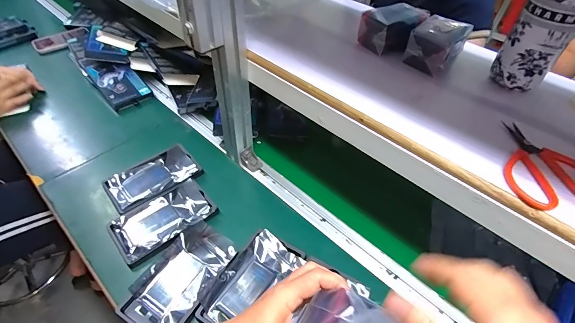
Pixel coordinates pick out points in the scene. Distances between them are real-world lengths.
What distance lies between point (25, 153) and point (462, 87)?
802 millimetres

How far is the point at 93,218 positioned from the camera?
53.9cm

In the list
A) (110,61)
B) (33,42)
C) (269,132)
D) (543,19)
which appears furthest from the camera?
(33,42)

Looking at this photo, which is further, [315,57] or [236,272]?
[315,57]

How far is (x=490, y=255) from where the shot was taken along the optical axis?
0.51 metres

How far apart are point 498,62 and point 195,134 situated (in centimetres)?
55.2

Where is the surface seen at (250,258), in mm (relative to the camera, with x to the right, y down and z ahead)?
(-57, 150, 492)

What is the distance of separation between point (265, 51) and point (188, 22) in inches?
5.87

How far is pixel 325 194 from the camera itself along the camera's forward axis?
0.71 meters

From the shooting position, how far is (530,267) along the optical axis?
1.629 ft

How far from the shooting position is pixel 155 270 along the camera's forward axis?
1.544ft

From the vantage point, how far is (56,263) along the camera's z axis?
115.9 centimetres

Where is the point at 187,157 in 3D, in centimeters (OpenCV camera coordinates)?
(-19.4, -0.8, 61.5)

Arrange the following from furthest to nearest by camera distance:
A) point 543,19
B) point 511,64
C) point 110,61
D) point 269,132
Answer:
1. point 110,61
2. point 269,132
3. point 511,64
4. point 543,19

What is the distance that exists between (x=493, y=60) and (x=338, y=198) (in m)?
0.38

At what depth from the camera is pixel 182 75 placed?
29.40 inches

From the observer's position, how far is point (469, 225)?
0.53m

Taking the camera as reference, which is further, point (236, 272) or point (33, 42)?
point (33, 42)

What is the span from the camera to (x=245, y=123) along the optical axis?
22.75 inches

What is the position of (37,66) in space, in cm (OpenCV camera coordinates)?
(-67.3, -25.5, 85.6)

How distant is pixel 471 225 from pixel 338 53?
0.36m

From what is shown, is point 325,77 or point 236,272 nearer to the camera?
point 236,272

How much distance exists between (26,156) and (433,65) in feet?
2.44
